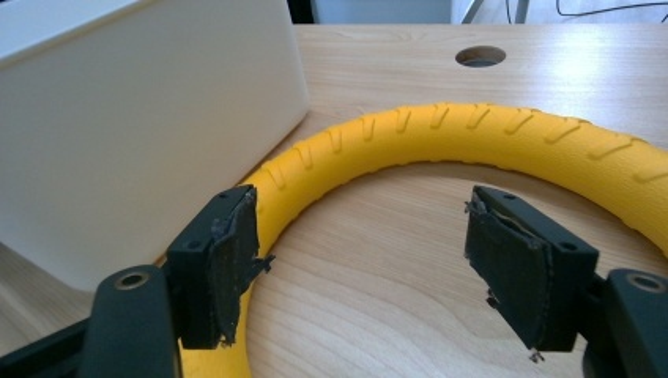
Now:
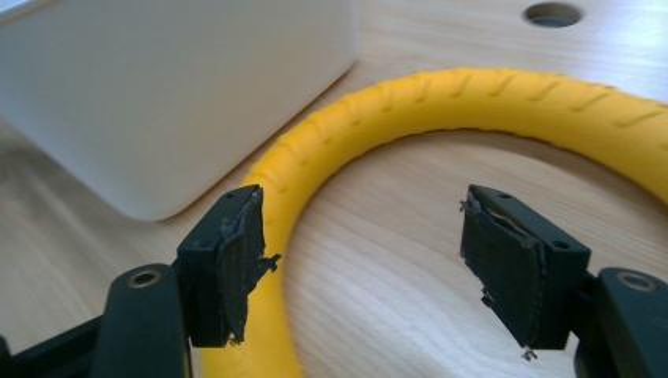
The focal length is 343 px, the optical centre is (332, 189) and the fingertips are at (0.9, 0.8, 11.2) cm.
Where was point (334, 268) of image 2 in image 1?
[301, 316]
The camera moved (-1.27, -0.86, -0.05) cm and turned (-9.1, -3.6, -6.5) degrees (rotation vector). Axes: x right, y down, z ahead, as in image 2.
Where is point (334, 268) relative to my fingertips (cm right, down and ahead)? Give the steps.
In image 1: (301, 316)
Lens distortion: small
With the camera's turn undone = (301, 316) rotated by (9.1, 3.6, 6.5) degrees = (313, 254)
Shift in x = 313 - 334 = -21 px
Pixels from centre = 313 - 332 = -19 px
Depth = (focal length · move right - pixels from centre · move ahead) / shift = (343 · (-1.27) - (-19) · (-0.05)) / (-21) = (-435.61 - 0.95) / (-21) = -436.56 / (-21) = 20.8 cm
Right of the camera = (x - centre x) · depth / focal length = (334 - 332) · 20.8 / 343 = 0.1 cm
Down from the camera = (y - centre y) · depth / focal length = (268 - 189) · 20.8 / 343 = 4.8 cm
Offset = (right, down, depth) - fingertips = (0.1, 4.8, 20.8) - (0.9, 0.8, 11.2) = (-0.8, 4.0, 9.6) cm
Between the fingers? no
